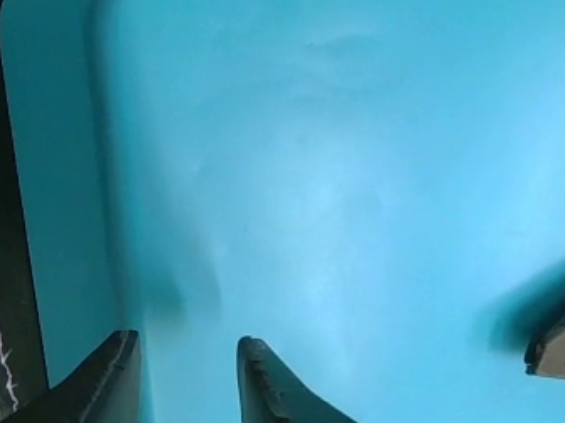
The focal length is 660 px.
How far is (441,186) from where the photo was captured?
0.186 metres

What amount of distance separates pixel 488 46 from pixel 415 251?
2.21 inches

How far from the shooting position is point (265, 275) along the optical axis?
16.5 cm

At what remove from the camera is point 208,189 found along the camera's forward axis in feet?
0.495

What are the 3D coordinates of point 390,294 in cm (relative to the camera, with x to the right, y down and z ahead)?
(3.0, 2.3, 18.7)

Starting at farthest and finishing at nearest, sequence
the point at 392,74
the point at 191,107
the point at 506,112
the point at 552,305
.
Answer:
the point at 552,305, the point at 506,112, the point at 392,74, the point at 191,107

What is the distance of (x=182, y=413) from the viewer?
0.165 metres

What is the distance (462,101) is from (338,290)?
5.9 centimetres

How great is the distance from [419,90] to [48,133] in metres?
0.094

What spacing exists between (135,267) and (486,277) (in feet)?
0.361

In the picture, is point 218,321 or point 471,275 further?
point 471,275

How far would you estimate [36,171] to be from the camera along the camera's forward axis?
0.570 feet

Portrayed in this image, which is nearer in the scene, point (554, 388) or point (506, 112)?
point (506, 112)

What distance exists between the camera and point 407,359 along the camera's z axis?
197mm

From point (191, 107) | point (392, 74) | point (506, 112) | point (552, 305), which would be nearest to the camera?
point (191, 107)

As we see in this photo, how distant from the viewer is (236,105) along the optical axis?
0.150 meters

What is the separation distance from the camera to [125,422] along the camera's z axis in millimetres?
116

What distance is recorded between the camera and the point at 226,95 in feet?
0.485

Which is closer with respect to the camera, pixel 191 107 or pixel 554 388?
pixel 191 107

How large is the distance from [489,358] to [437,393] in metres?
0.021

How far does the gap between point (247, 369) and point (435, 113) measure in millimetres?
87

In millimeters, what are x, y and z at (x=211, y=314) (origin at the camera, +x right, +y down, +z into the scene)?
(-18, 25, 160)

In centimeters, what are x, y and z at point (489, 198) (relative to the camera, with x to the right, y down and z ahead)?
(5.8, -0.3, 19.6)
